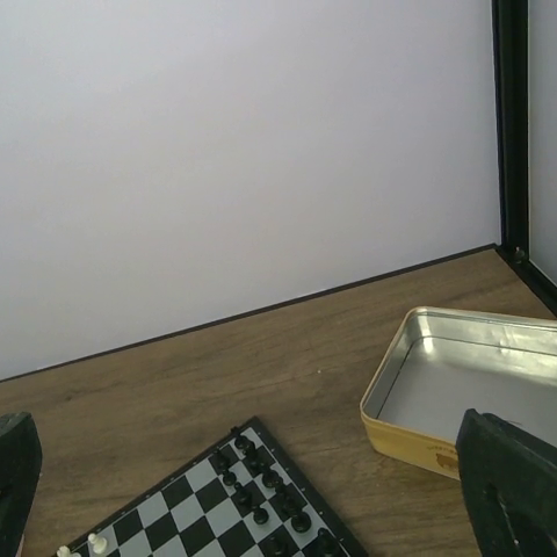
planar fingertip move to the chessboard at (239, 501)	0 centimetres to the left, 34 centimetres down
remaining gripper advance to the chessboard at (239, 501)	26 centimetres
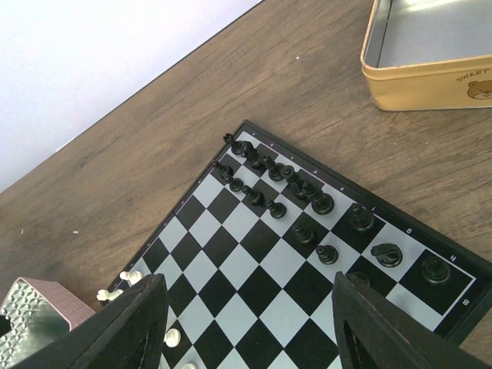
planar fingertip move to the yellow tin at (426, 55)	17 centimetres to the right, 6 centimetres up
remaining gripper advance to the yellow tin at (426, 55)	25 centimetres
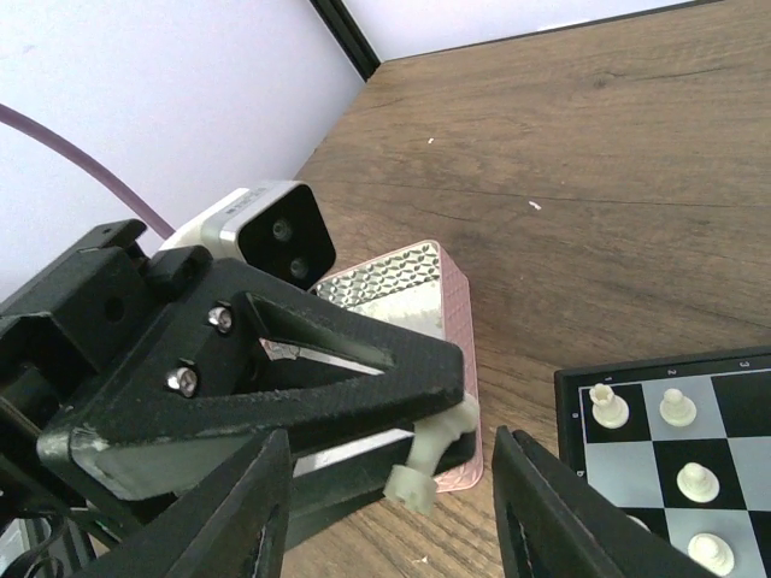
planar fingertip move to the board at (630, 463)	12 centimetres to the right, 11 centimetres down
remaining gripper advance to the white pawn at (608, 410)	12 centimetres
